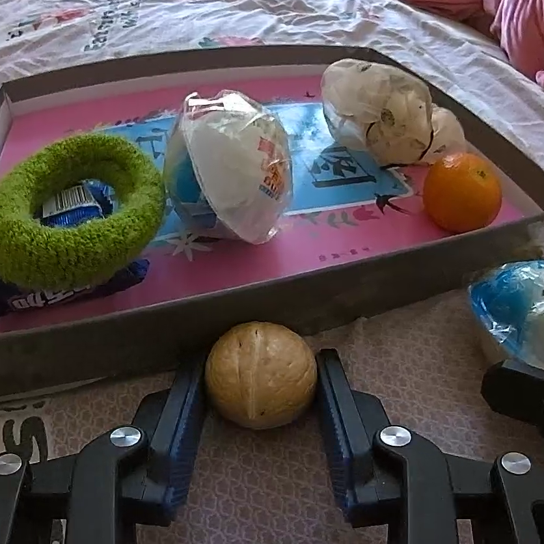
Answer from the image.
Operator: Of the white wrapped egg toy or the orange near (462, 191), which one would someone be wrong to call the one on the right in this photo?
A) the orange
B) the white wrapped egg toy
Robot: B
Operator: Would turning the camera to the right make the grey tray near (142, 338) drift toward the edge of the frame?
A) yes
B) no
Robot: A
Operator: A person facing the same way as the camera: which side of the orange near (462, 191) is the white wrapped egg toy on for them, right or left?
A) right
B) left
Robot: B
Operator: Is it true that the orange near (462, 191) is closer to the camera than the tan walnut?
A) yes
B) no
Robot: B
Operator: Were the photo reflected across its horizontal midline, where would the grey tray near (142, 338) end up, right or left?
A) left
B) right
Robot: A
